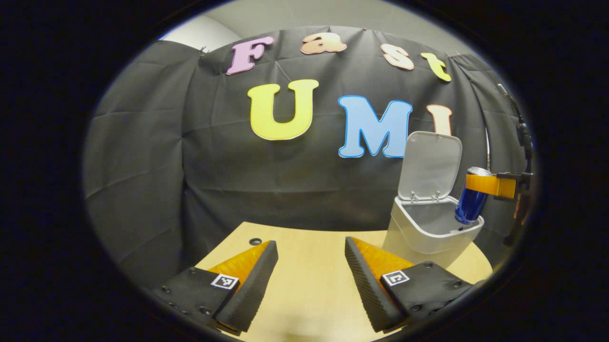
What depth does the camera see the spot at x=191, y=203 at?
~85.1 cm
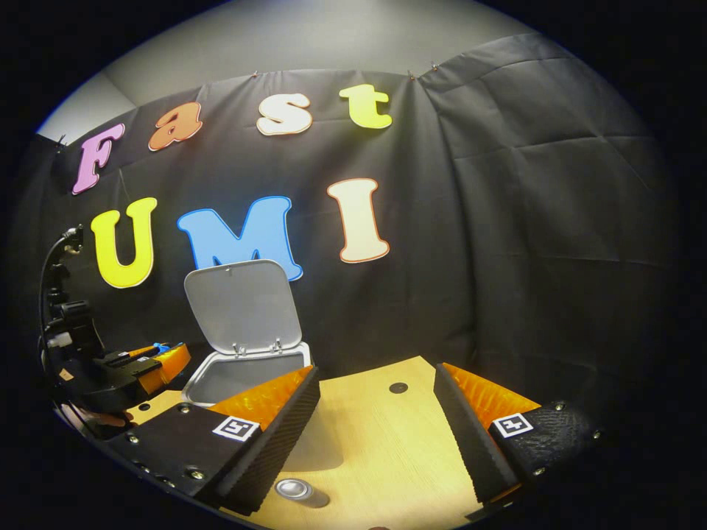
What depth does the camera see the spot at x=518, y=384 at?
~59.7 cm
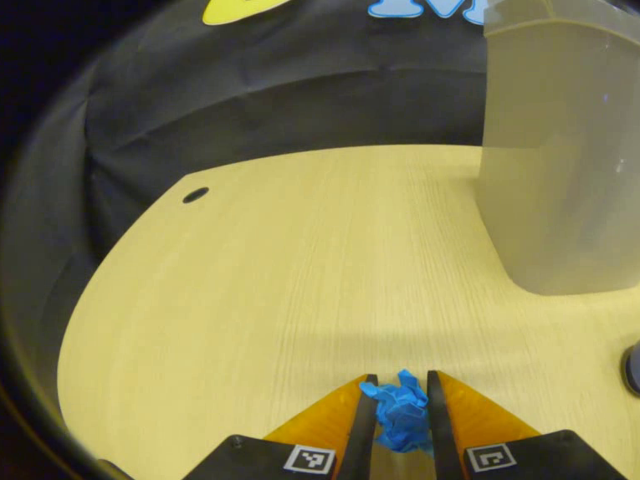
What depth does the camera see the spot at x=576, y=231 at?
~10.7 cm
